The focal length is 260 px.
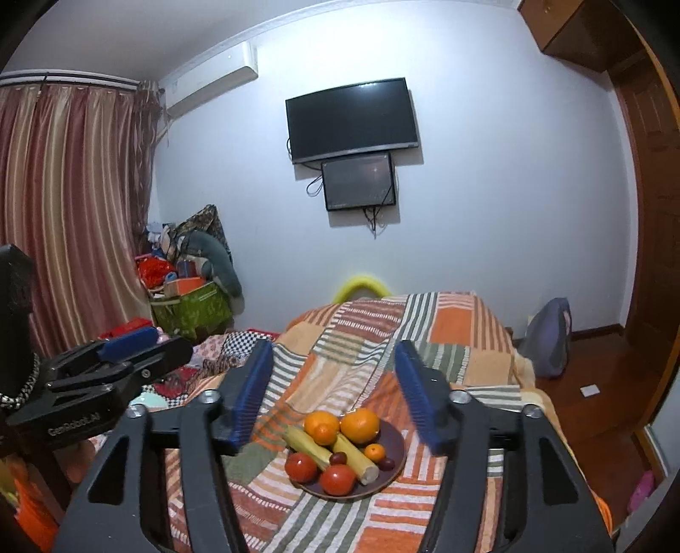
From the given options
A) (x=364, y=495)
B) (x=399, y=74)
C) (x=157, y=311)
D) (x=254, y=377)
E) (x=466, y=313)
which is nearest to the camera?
(x=254, y=377)

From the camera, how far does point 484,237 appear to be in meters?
1.307

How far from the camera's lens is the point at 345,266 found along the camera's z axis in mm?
1589

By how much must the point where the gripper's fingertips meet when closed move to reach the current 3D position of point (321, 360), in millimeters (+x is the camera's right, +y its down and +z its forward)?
(-30, 166, 536)

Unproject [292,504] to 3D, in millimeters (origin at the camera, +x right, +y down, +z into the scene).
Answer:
(-58, 320, 275)

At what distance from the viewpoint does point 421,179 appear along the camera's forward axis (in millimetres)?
1323

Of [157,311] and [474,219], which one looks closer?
[474,219]

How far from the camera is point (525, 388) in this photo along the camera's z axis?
1.396 feet

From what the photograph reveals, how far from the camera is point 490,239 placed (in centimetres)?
129.9

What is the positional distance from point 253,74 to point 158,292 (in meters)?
1.639

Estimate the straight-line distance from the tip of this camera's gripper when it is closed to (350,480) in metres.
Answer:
0.280

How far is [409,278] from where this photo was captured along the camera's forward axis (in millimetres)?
1501

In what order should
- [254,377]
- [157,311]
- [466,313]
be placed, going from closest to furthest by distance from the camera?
[254,377], [466,313], [157,311]

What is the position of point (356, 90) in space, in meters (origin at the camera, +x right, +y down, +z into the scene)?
(0.138, -1.083, 1.196)

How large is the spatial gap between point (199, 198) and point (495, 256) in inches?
81.14

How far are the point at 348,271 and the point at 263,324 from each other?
767mm

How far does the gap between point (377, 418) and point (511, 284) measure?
1382 millimetres

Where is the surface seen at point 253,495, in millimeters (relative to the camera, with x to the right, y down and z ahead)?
(-122, 327, 291)

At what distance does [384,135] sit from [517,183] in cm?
81.3

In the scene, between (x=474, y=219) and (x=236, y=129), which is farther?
(x=236, y=129)

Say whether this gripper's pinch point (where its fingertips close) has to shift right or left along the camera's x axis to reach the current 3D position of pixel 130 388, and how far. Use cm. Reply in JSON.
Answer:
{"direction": "left", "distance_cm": 10.4}

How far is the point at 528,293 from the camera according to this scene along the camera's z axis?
1.303 metres

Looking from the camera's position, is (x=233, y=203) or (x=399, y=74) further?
(x=233, y=203)

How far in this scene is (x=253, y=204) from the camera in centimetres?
163.5

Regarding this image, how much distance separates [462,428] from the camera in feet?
0.209

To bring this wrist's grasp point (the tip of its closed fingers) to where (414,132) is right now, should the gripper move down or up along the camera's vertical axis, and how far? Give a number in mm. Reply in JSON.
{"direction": "up", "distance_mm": 836}

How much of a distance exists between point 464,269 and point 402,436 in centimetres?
125.2
